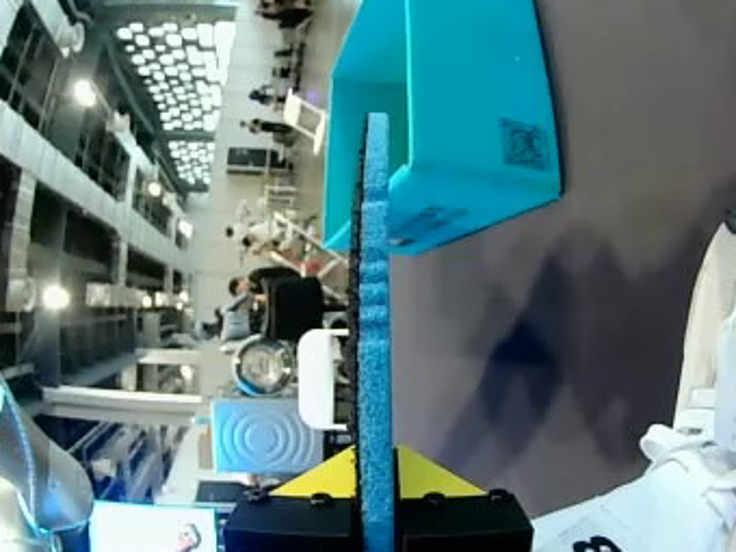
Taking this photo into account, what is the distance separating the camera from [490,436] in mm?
456

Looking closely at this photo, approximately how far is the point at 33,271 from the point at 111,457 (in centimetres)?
310.2

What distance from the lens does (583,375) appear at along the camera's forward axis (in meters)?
0.326

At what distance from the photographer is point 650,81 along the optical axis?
25.5 cm

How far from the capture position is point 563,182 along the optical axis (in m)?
0.358

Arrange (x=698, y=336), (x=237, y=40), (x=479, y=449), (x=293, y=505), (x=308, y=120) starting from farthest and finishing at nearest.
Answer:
(x=237, y=40), (x=308, y=120), (x=479, y=449), (x=698, y=336), (x=293, y=505)

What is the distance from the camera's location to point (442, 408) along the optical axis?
579mm

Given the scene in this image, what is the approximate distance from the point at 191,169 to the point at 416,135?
7.811 m

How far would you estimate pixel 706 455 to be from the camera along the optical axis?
12.2 centimetres

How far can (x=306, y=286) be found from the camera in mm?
2856

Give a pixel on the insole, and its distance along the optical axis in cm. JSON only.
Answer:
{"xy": [373, 293], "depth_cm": 9.6}

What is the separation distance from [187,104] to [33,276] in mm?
3832

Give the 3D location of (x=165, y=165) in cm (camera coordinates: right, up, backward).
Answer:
(-359.5, 195.9, -736.0)

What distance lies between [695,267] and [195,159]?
7.991 meters

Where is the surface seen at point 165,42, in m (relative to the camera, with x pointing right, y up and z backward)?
(-3.443, 3.953, -6.435)

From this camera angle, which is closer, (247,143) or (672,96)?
(672,96)

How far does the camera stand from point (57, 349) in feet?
19.013

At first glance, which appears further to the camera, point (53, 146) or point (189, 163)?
point (189, 163)
